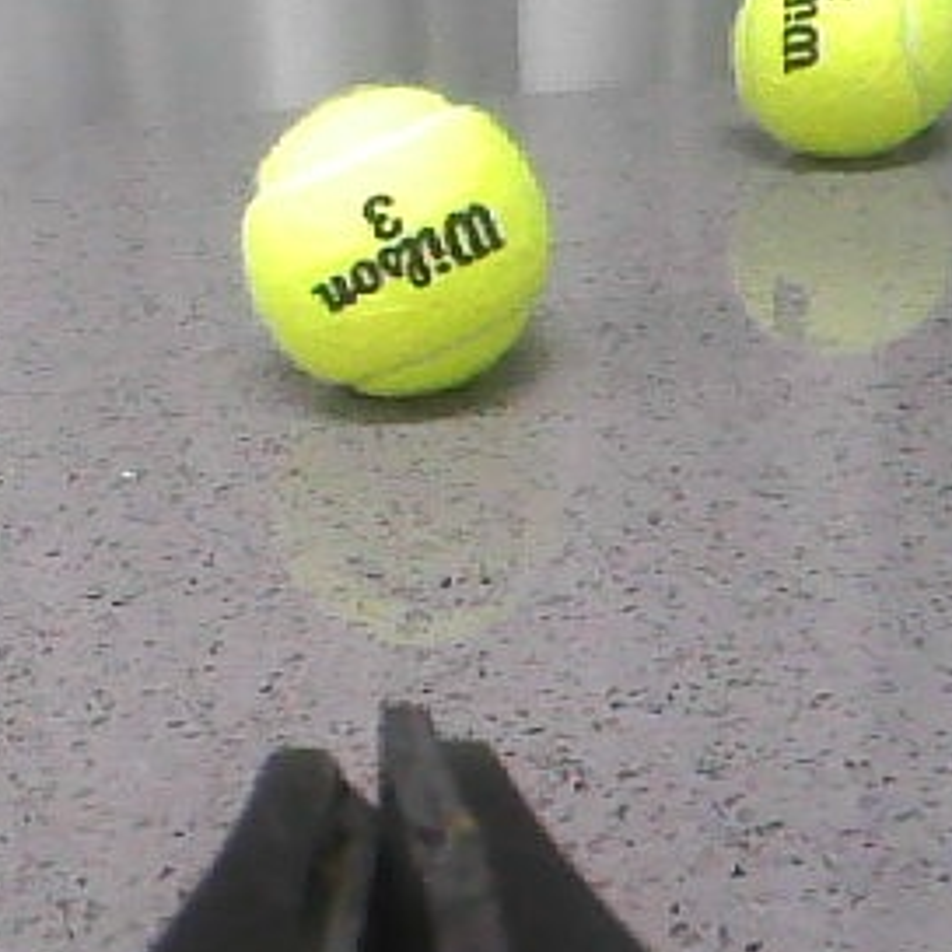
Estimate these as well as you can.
the ball at (393, 239) grip opening = 0.067 m.
camera range to the ball at (393, 239) = 0.358 m.
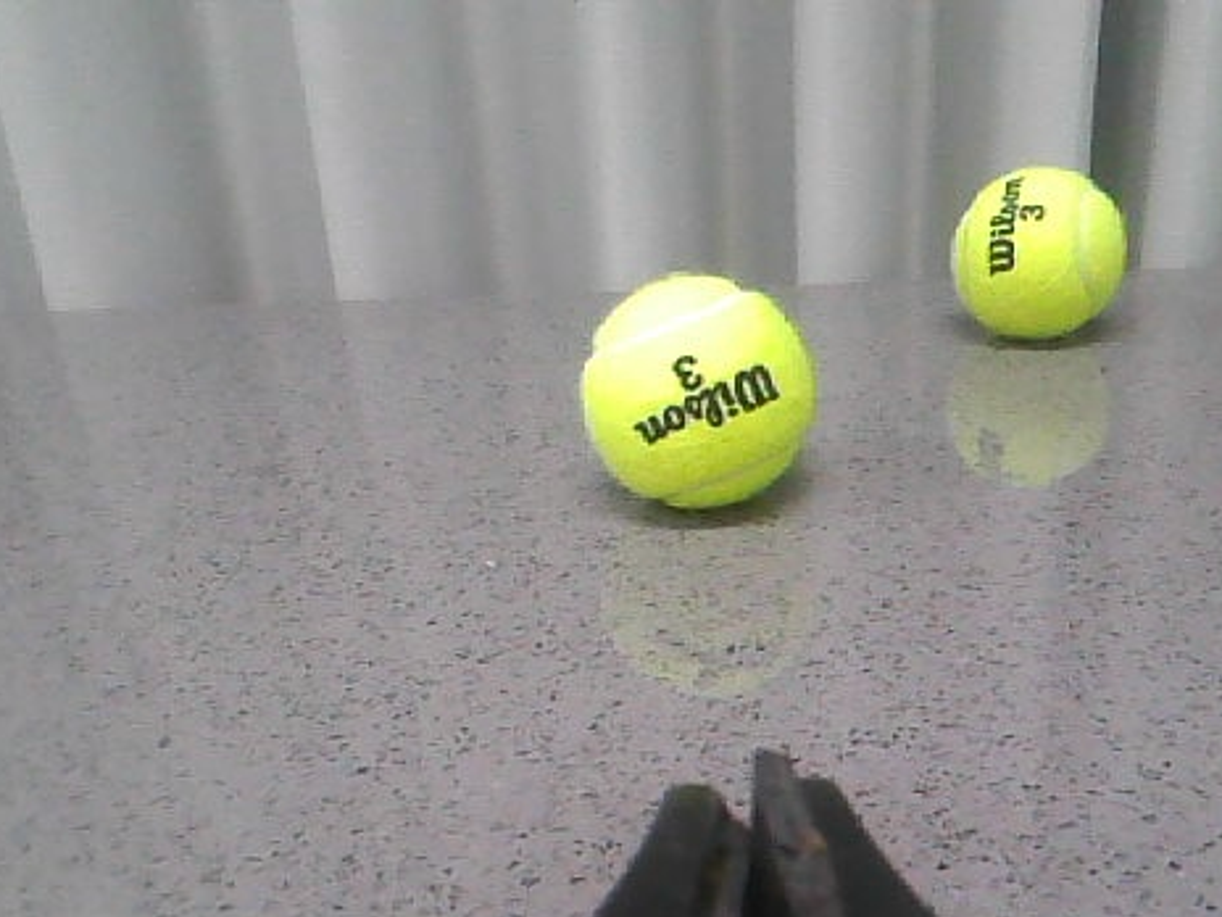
the Wilson ball at (696, 391) grip opening = 0.066 m.
camera range to the Wilson ball at (696, 391) = 0.357 m.
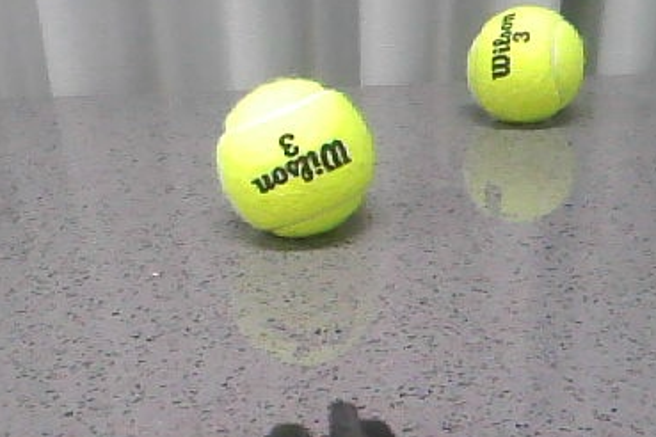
the tennis ball at (297, 157) grip opening = 0.067 m.
camera range to the tennis ball at (297, 157) = 0.356 m.
